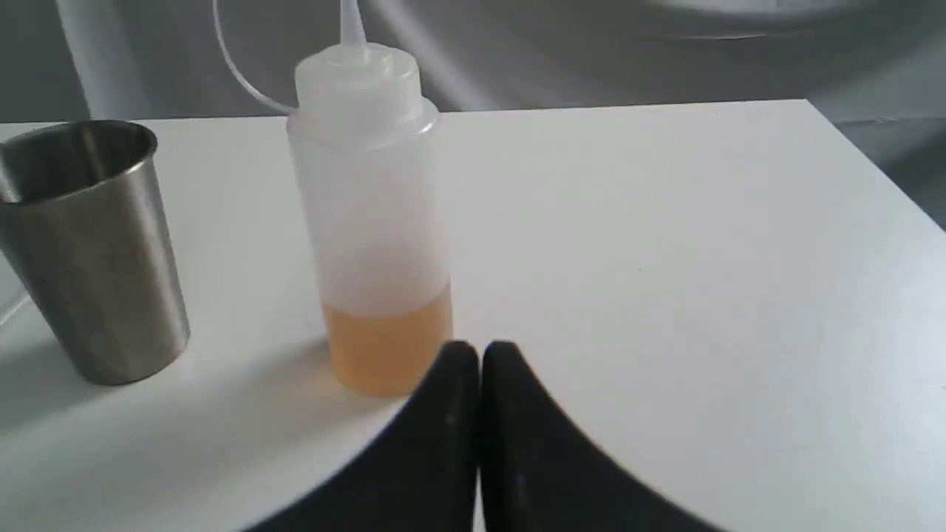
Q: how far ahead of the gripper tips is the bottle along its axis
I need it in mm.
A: Roughly 172 mm ahead of the tips.
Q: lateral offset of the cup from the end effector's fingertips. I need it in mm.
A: 182 mm to the left.
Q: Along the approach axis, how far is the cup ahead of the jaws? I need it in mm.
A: The cup: 184 mm.
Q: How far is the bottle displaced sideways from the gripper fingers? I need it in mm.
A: 49 mm to the left, approximately.
